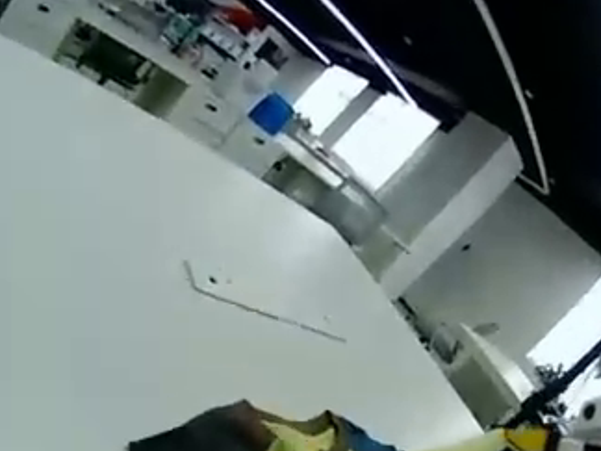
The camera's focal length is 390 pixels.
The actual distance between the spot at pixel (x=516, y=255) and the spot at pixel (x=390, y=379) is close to 5.04 m.
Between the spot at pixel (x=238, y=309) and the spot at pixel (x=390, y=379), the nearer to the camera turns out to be the spot at pixel (x=238, y=309).
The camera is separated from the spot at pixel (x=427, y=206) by 4.48 m.
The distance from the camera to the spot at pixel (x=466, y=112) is 4.86 m.
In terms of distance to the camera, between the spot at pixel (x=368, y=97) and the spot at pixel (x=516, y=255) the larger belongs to the spot at pixel (x=368, y=97).
